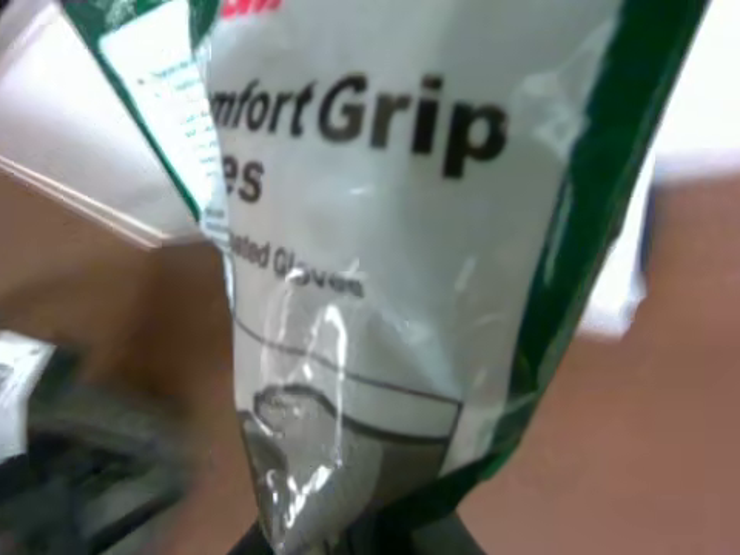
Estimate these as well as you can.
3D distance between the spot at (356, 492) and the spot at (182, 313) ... 0.769 metres
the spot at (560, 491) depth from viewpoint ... 0.369 metres
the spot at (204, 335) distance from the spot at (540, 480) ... 0.503 metres
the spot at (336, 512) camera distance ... 0.061 metres
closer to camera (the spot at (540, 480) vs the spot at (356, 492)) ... the spot at (356, 492)
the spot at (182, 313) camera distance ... 0.775 metres
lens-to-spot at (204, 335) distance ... 0.716 metres
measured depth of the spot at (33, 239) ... 0.910 metres
